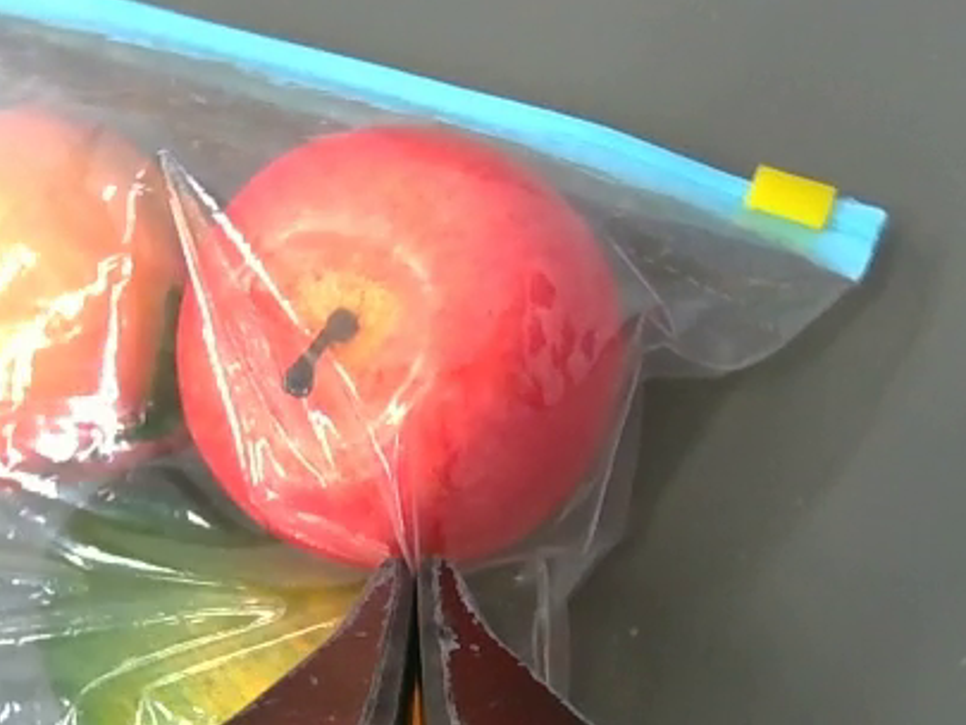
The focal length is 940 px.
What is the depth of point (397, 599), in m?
0.123
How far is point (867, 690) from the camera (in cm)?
17.0
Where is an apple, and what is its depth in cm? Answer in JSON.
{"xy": [401, 349], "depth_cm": 13.7}
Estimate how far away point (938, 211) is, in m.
0.176
